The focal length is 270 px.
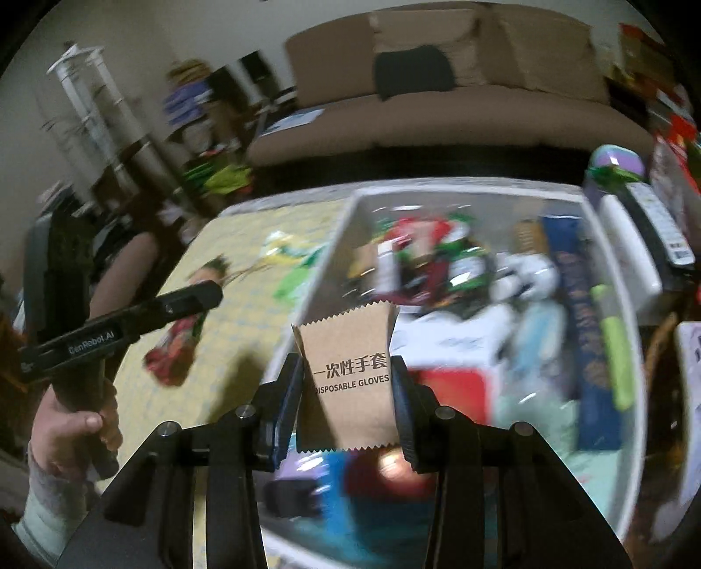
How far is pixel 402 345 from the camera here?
0.680ft

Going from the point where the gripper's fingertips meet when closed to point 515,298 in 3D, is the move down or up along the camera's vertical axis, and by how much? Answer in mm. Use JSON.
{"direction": "up", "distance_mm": 29}

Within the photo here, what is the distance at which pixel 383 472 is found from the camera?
0.149 m

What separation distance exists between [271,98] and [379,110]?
2.260 ft

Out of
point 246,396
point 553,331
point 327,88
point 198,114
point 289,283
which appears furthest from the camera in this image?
point 198,114

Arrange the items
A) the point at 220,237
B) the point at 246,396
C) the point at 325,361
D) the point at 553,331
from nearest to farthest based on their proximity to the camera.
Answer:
the point at 325,361 → the point at 553,331 → the point at 246,396 → the point at 220,237

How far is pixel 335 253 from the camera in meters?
0.294

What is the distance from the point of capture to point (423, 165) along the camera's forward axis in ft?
2.912

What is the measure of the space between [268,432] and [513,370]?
0.192 m

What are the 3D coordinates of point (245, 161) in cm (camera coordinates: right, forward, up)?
(-49.9, 118.9, 65.2)

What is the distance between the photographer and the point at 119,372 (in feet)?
1.445

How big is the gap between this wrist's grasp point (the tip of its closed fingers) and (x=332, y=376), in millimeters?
21

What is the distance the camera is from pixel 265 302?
0.414 m

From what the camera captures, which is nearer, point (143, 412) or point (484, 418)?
point (484, 418)

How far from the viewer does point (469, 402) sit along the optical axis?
0.166 meters

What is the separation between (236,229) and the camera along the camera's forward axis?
23.50 inches

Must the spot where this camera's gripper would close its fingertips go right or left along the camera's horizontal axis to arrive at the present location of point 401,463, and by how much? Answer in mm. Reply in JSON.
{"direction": "right", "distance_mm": 36}

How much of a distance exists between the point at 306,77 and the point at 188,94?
85.4 cm

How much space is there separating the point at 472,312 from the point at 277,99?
5.296 feet

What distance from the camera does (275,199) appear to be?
2.060ft

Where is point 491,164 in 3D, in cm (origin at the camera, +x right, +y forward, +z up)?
(51.9, 77.7, 44.4)

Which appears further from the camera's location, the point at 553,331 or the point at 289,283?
the point at 289,283

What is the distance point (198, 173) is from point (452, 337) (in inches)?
71.56

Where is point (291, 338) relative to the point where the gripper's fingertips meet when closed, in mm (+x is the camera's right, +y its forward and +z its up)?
(-48, 101, -6)

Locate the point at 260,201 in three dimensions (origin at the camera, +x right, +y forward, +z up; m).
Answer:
(-0.219, 0.655, 0.233)

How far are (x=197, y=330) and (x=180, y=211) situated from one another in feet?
3.973
